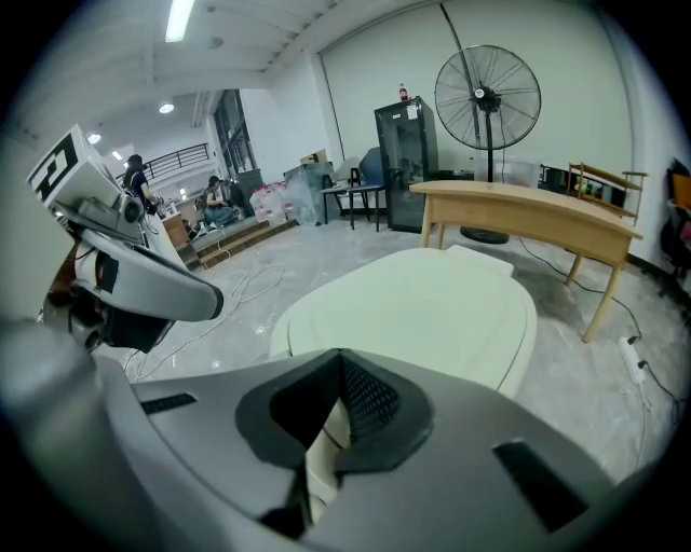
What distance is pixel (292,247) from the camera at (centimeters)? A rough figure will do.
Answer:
161 centimeters
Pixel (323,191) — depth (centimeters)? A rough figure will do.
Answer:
184 centimeters
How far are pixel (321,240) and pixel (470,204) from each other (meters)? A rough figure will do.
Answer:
1.33 meters
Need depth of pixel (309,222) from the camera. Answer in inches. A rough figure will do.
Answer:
89 inches
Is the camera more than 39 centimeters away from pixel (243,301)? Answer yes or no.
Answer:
Yes
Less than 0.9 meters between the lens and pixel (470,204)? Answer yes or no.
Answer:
Yes
